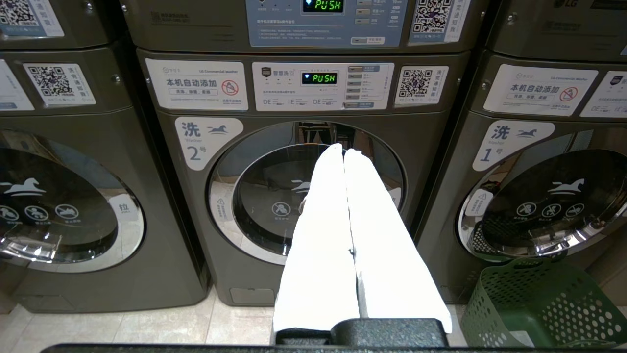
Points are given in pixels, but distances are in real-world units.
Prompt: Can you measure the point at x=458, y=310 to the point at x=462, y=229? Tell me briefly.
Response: Somewhere around 0.473 m.

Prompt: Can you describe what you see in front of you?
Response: I see a row of dark grey front-loading laundry machines with Chinese labels and QR codes, with my white gripper fingers in front of them and some floor space below.

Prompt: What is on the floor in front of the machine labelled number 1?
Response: A green plastic basket with holes in it is on the floor in front of that machine.

